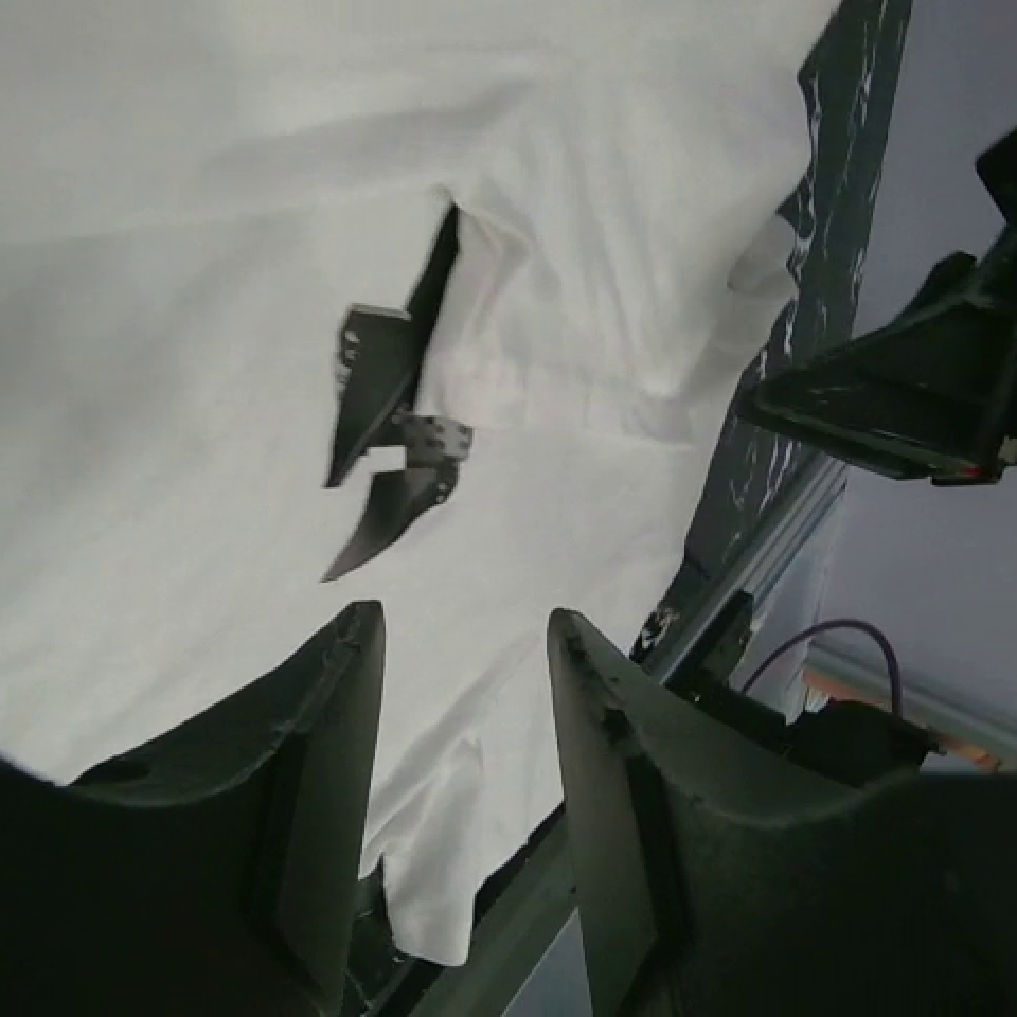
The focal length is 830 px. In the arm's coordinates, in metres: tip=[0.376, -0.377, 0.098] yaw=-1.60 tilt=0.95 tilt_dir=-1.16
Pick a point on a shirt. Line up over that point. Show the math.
Shirt: pixel (115, 424)
Where the gripper would land: (195, 489)
Error right in the picture ≈ -0.016 m
Error up in the picture ≈ 0.022 m
Picture right, in the arm's axes = (cos(yaw), sin(yaw)) = (cos(-1.60), sin(-1.60)) = (-0.029, -1.000)
Picture up, in the arm's axes = (-sin(yaw), cos(yaw)) = (1.000, -0.029)
Move = error right * picture right + error up * picture up = -0.016 * (-0.029, -1.000) + 0.022 * (1.000, -0.029) = (0.022, 0.015) m
Target = tip + move = (0.376, -0.377) + (0.022, 0.015) = (0.398, -0.362) m
Distance to move = sqrt(0.022^2 + 0.015^2) = 0.027 m
Lined up before the move (within 0.02 m)? 0.027 >= 0.02, so no
